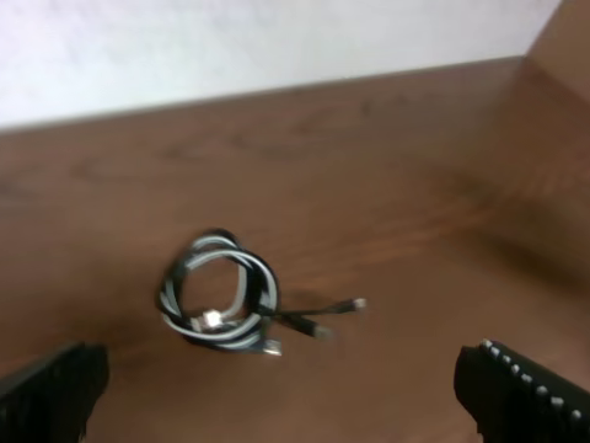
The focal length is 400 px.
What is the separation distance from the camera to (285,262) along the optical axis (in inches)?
17.53

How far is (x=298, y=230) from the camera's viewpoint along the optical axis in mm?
478

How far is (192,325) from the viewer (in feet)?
1.199

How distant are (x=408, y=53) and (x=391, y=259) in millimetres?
473

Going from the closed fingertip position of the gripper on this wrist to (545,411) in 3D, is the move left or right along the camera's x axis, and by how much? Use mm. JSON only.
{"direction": "right", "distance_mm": 48}

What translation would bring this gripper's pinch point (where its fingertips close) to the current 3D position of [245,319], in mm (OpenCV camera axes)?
(-44, 59, 285)

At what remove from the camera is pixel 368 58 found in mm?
717

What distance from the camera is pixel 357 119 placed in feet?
2.131

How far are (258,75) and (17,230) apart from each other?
1.304 ft

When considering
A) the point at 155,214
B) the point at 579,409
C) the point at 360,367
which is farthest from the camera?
the point at 155,214

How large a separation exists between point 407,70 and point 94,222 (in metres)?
0.648

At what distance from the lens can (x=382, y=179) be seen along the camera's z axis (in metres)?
0.572

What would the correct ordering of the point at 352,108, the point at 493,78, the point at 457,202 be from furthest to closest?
the point at 493,78, the point at 352,108, the point at 457,202

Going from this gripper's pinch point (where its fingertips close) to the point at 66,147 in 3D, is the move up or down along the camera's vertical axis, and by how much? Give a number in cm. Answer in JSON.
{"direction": "up", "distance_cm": 12.6}

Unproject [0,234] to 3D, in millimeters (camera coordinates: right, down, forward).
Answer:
(-299, 13, 393)

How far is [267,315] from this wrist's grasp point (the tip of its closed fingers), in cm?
29.5

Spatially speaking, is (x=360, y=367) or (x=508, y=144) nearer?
(x=360, y=367)

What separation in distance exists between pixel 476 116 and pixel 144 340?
67.5 cm

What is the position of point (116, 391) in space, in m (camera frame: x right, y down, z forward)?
(-0.149, 0.142, 0.328)

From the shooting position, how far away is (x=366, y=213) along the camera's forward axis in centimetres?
52.0

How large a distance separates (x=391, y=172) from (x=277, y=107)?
204 millimetres

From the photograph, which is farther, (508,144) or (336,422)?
(508,144)

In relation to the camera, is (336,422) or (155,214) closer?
(336,422)

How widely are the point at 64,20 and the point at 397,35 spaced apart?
1.746 feet

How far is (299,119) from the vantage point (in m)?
0.617

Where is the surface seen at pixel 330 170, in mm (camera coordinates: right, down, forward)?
(49, -71, 559)

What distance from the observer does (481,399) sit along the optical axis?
9.2 centimetres
